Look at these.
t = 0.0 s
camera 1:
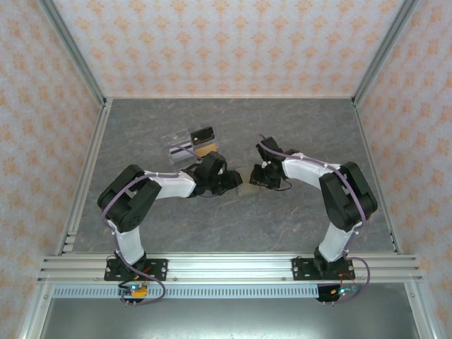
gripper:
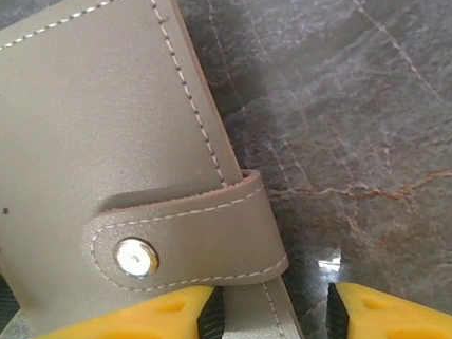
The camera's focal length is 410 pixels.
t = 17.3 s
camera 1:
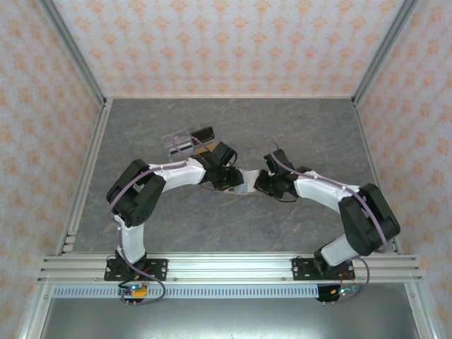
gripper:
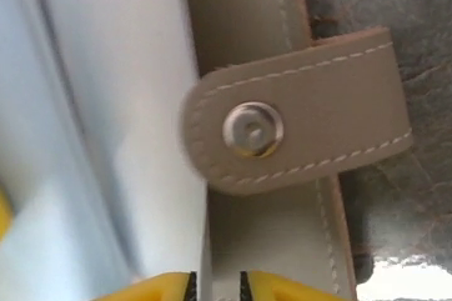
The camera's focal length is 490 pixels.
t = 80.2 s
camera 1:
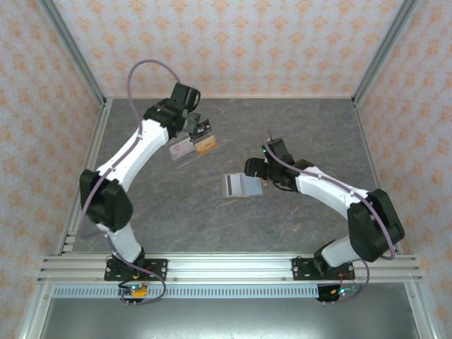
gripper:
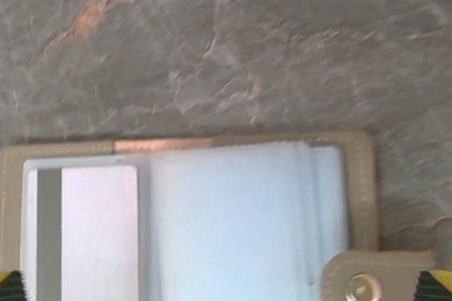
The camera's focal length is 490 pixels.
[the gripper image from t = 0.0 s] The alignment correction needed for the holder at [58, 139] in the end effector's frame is 46 millimeters left and 36 millimeters up.
